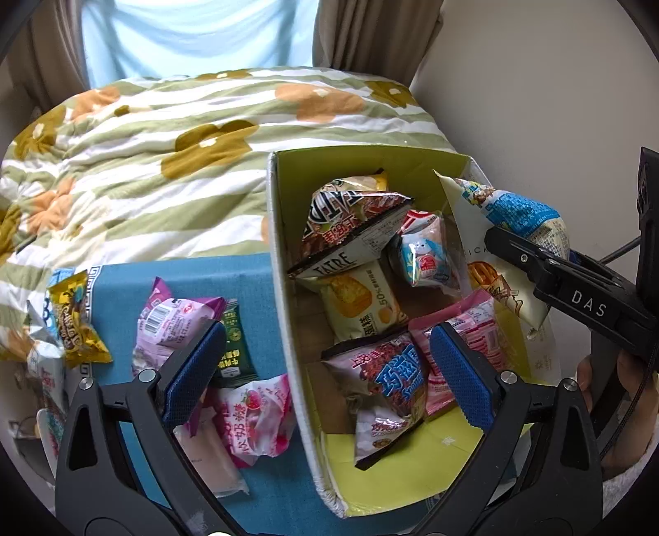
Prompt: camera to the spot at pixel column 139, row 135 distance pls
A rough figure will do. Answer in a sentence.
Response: The spot at pixel column 139, row 135 sits 59 cm from the camera.

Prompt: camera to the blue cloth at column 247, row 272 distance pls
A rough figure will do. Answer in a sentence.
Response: The blue cloth at column 247, row 272 sits 31 cm from the camera.

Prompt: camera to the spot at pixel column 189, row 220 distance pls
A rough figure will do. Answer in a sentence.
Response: The spot at pixel column 189, row 220 sits 51 cm from the camera.

